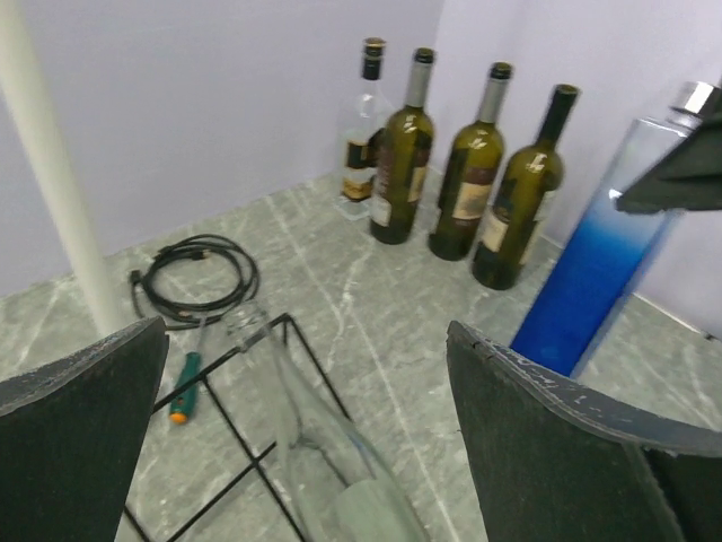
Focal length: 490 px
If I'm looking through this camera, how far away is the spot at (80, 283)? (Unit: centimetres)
~37.7 cm.

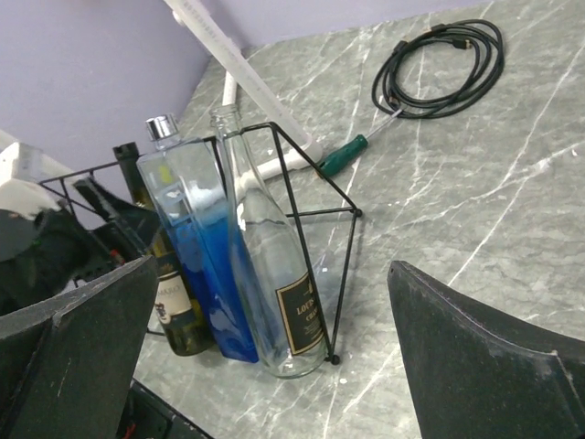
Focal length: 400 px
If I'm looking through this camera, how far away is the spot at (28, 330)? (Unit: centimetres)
~7.8 cm.

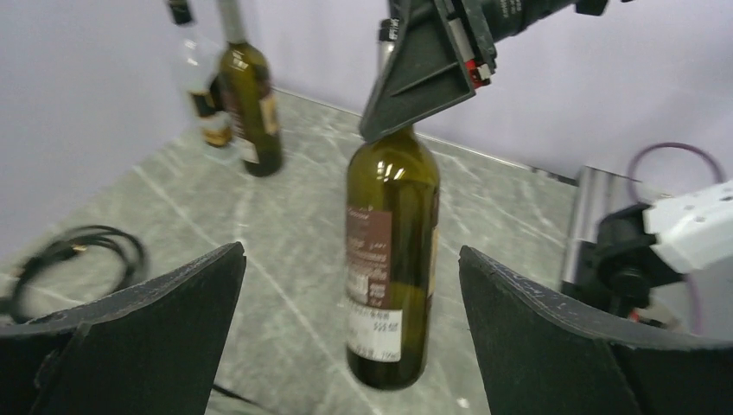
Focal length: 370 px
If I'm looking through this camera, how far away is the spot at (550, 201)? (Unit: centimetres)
~61.9 cm.

